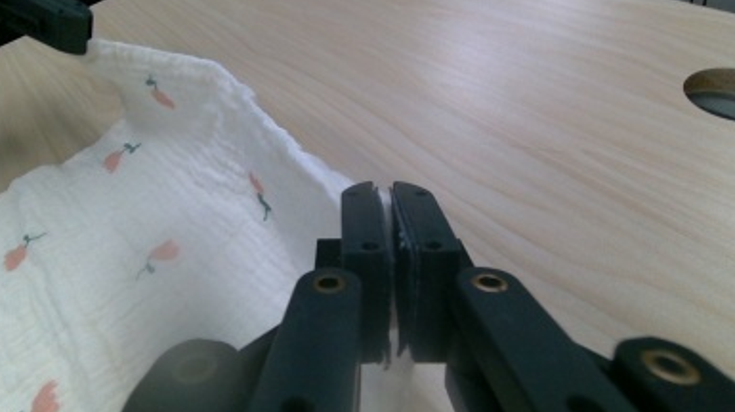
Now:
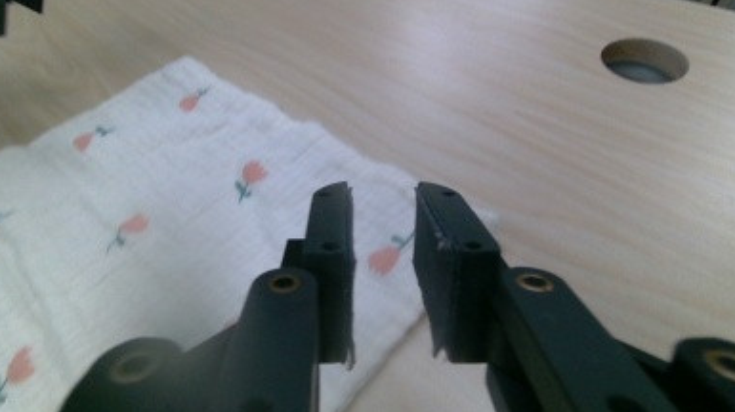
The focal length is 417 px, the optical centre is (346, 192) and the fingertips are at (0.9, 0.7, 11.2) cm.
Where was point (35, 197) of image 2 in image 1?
[66, 219]
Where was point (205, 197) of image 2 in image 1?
[232, 221]
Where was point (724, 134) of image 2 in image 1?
out of view
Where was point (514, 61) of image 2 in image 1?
[581, 92]
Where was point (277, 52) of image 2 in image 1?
[320, 73]
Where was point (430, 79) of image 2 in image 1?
[485, 108]
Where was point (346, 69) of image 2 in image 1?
[393, 94]
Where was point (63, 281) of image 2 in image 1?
[93, 310]
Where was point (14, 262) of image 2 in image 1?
[44, 287]
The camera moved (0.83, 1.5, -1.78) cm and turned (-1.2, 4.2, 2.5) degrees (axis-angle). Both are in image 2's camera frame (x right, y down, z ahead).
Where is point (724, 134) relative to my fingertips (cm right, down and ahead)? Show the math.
Same point in image 1: out of view, so can't triangulate
Depth by eye ≈ 22.2 cm
Right of the camera ≈ 20.4 cm
Down from the camera ≈ -3.1 cm
Offset = (right, down, depth) − fingertips = (20.4, -3.1, 22.2) − (0.9, 0.7, 11.2) = (19.5, -3.8, 11.0) cm
Would closing now pinch that exact spot? no
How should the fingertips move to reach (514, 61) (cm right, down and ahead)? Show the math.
Same point in image 1: (581, 92)
Lens distortion: small
Corrected for the turn = (581, 92) rotated by (1.2, -4.2, -2.5) degrees = (539, 77)
Parallax in x = 539 − 514 = 25 px
Pixels from centre = 539 − 346 = 193 px
Depth = (focal length × move right − pixels from centre × move ahead) ÷ parallax = (417 × 0.83 − 193 × (-1.78)) ÷ 25 = (346.11 − (-343.54)) ÷ 25 = 689.65 ÷ 25 = 27.6 cm
Right of the camera = (x − centre x) × depth ÷ focal length = (514 − 346) × 27.6 ÷ 417 = 11.1 cm
Down from the camera = (y − centre y) × depth ÷ focal length = (61 − 192) × 27.6 ÷ 417 = -8.7 cm
Offset = (right, down, depth) − fingertips = (11.1, -8.7, 27.6) − (0.9, 0.7, 11.2) = (10.2, -9.4, 16.4) cm
Would closing now pinch that exact spot? no
